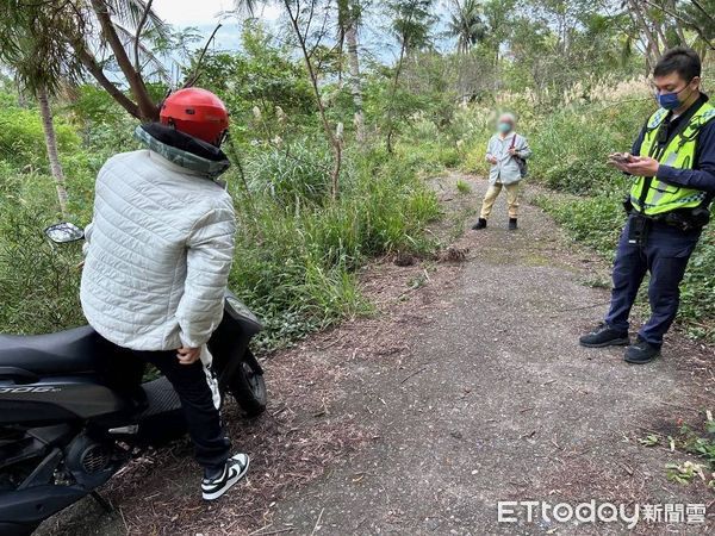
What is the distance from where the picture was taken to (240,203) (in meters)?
4.95

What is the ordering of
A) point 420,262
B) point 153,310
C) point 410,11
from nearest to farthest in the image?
point 153,310, point 420,262, point 410,11

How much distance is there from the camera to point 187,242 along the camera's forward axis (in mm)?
1795

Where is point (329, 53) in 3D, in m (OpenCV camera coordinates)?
(-0.37, -2.86, 6.11)

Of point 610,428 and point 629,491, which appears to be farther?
point 610,428

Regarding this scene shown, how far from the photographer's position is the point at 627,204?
3.03m

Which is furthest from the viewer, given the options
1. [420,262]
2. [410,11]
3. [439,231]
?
[410,11]

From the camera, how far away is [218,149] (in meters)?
1.90

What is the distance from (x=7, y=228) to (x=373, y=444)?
10.5ft

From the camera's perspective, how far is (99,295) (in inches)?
77.3

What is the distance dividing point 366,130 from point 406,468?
6.87 metres

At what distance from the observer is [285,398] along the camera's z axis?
9.64 ft

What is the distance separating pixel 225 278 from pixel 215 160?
1.57 ft

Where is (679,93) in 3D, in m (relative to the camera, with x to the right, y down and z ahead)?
(1.81, -0.98, 2.57)

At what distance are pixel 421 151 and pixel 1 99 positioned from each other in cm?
1883

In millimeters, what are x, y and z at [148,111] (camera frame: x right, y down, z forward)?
(-1627, -1219, 3570)

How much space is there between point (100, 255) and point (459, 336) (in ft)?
8.01

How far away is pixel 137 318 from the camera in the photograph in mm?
1888

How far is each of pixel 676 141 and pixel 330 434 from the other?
8.51 feet

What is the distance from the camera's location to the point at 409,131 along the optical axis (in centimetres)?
1102

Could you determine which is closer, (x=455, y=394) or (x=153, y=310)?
(x=153, y=310)

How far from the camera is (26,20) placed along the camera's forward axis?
3365 millimetres

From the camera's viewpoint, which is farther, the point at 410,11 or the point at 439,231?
the point at 410,11
